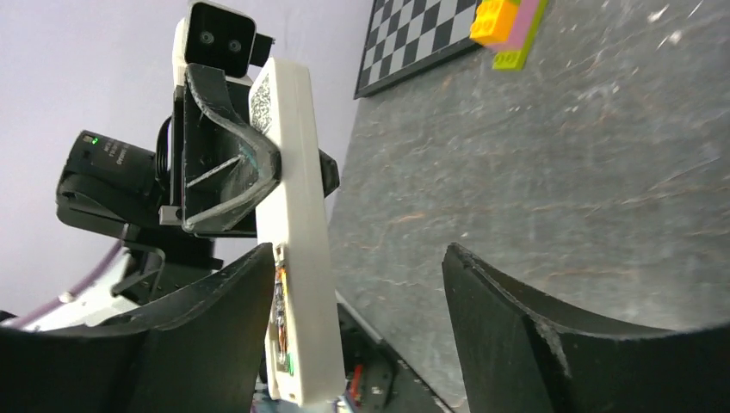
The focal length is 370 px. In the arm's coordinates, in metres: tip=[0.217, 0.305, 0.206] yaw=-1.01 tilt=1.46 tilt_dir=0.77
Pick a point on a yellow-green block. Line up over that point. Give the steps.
Yellow-green block: pixel (510, 59)
Spot straight below the gripper: (632, 297)
Gap right in the image ≈ -0.033 m
Gap up in the image ≈ 0.233 m
Image right, in the arm's axes = (cos(yaw), sin(yaw)) = (cos(-1.01), sin(-1.01)) = (0.532, -0.847)
Image up, in the arm's axes = (-sin(yaw), cos(yaw)) = (0.847, 0.532)
Move = gap right * image right + gap up * image up = -0.033 * (0.532, -0.847) + 0.233 * (0.847, 0.532) = (0.180, 0.152) m
Goal = tip + move = (0.217, 0.305) + (0.180, 0.152) = (0.397, 0.457) m
Length of the move = sqrt(0.180^2 + 0.152^2) = 0.236 m
Lined up to begin with (within 0.02 m)? 0.236 >= 0.02, so no
